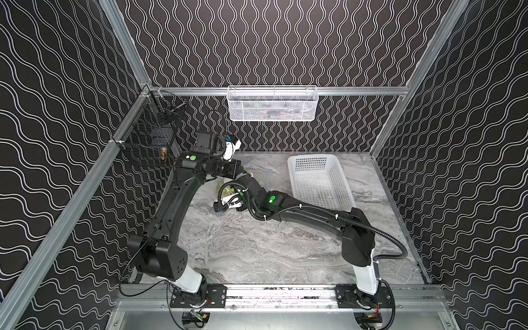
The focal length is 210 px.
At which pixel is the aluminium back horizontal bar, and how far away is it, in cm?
(153, 90), 92.7 cm
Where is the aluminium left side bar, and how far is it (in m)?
(103, 158), 0.666 m
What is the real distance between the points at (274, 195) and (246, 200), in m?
0.08
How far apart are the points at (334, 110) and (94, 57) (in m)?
0.99
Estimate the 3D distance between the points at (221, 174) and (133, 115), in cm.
46.8
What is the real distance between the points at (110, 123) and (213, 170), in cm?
43.2
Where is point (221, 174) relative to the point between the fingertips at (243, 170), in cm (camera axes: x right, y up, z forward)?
-6.0, -1.6, -11.2
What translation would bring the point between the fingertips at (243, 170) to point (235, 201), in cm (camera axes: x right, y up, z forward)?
-1.8, -10.6, -8.7
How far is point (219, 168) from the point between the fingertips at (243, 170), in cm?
14.9
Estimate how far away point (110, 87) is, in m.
0.73
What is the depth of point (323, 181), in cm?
109.6
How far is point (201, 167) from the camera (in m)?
0.54
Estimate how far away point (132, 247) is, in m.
0.42
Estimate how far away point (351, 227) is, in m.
0.55
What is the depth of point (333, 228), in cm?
50.0
